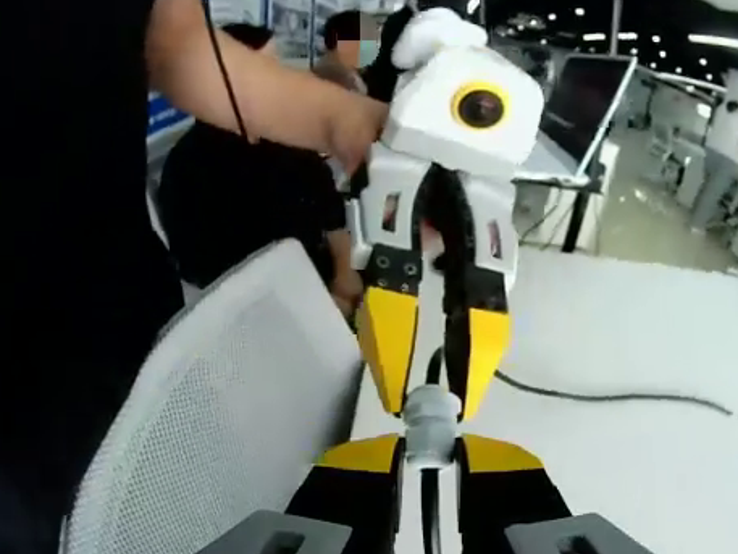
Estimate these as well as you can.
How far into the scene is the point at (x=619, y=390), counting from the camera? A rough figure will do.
32 cm.

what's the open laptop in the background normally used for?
it's used for computing tasks like typing, browsing or running software.

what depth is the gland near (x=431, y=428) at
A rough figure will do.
11 cm.

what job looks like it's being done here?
it looks like two grippers are handling a small grey piece with a black cable together.

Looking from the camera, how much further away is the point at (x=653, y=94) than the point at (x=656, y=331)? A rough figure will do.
282 cm.

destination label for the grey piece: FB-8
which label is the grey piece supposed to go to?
it should go to FB-8.

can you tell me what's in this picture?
a white gripper with yellow-tipped fingers and another gripper's jaws meet at a small grey piece above a white table, with a mesh chair and people nearby.

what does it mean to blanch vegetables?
boil briefly, then chill in ice water

